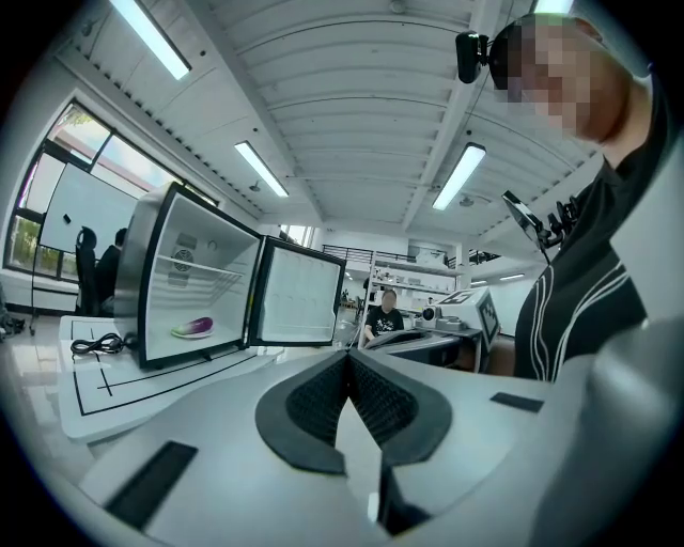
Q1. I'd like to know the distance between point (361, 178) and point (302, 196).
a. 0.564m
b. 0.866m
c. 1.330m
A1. c

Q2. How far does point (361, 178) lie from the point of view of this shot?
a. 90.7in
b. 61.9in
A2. a

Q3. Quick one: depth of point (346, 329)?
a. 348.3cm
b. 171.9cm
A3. a

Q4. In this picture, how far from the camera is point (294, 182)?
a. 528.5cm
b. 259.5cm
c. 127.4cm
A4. b

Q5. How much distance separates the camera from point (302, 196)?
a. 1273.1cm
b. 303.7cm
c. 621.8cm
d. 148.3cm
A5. b

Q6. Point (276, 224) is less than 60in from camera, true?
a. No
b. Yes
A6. a

